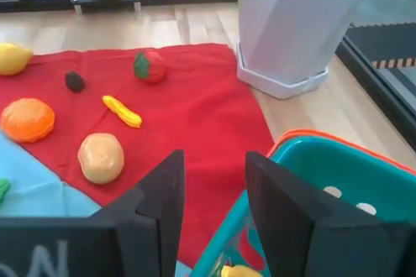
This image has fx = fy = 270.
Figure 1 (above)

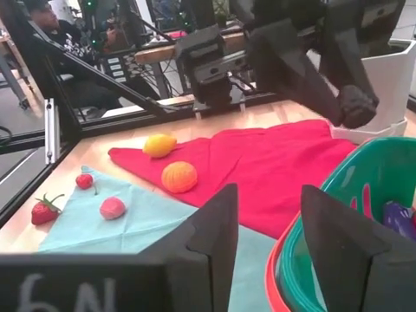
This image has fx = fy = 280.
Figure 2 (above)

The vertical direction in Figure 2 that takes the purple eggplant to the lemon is up.
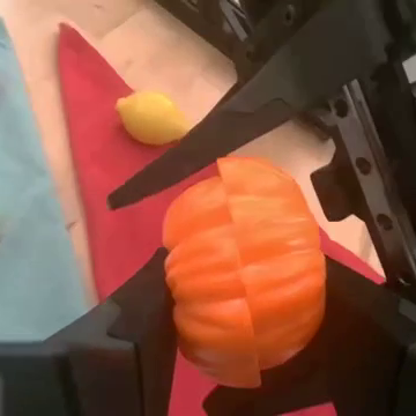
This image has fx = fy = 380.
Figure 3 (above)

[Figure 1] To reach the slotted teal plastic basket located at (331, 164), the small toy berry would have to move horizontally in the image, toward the right.
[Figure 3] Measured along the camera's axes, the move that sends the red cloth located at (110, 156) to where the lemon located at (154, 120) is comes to 34 millimetres right, 29 millimetres up and 2 millimetres forward.
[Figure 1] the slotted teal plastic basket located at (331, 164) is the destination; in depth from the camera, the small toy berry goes closer
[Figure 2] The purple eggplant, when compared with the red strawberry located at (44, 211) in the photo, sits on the right.
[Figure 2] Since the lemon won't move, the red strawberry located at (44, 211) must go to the right in the image to meet it.
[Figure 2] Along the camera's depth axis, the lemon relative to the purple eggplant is farther.
